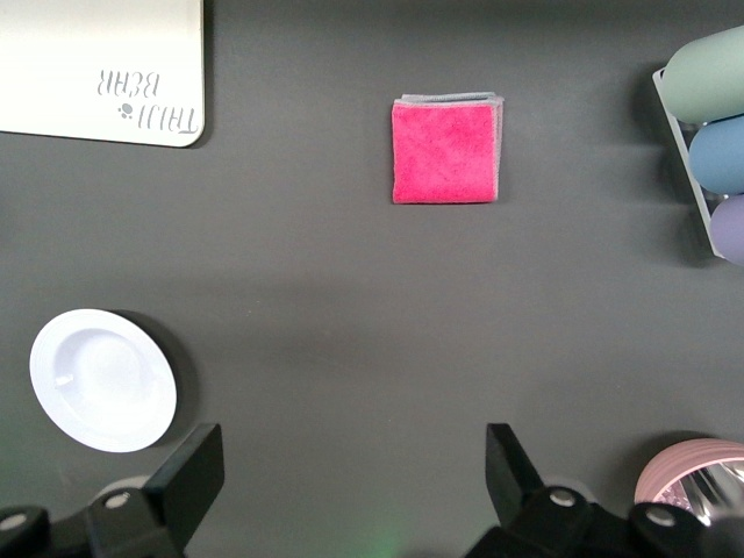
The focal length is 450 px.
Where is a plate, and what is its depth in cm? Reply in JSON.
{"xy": [101, 377], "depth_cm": 64.8}
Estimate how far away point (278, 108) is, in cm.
53.9
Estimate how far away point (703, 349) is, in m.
0.546
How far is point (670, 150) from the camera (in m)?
0.498
